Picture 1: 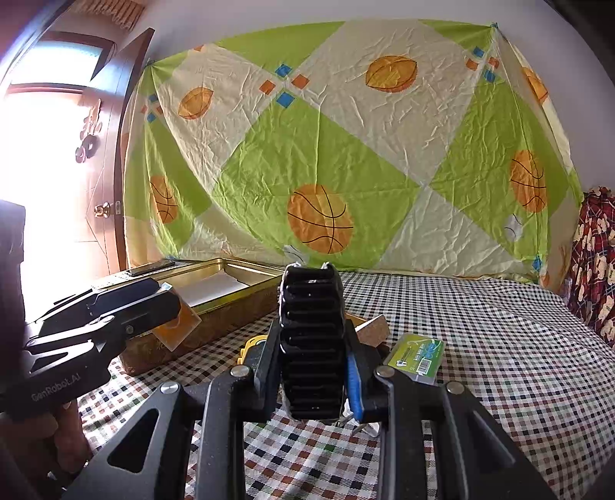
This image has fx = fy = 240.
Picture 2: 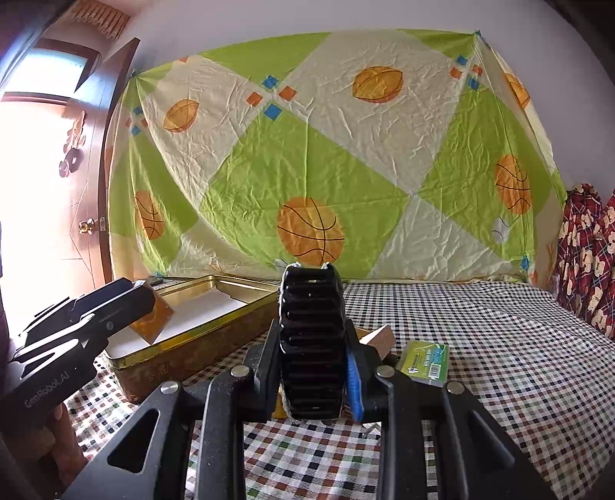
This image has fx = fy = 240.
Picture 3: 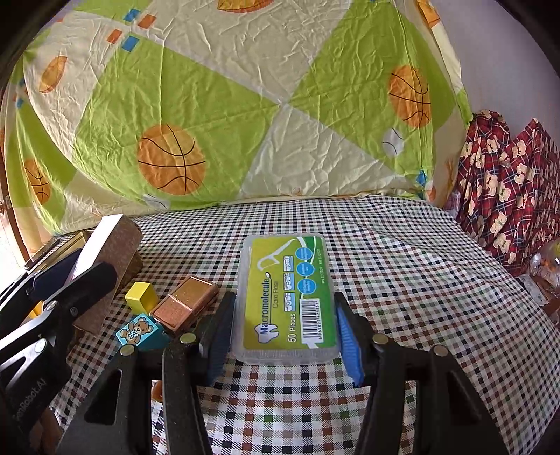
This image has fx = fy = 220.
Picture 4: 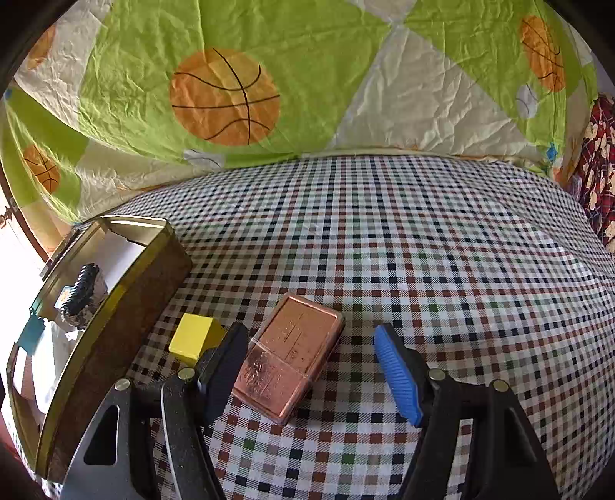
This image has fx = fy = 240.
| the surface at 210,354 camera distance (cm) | 8.5 |
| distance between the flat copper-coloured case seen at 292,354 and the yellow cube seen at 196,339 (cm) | 5.7 |
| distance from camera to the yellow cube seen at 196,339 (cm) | 12.2 |
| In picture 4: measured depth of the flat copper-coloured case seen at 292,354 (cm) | 12.2 |
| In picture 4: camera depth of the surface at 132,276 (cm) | 14.2 |
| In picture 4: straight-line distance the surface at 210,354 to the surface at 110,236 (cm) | 30.4 |
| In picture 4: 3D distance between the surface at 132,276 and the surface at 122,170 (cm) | 34.4 |
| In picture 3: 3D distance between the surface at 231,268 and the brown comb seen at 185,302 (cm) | 8.9 |
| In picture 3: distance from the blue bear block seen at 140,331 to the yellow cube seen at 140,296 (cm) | 5.5 |
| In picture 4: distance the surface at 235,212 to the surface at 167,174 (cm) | 21.4 |
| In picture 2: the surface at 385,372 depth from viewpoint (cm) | 7.6 |
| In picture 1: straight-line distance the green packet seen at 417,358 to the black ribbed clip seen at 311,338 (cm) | 15.2 |
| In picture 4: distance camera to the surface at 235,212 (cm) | 26.6 |
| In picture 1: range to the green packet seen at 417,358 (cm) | 19.4 |
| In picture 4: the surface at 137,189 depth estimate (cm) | 36.0 |
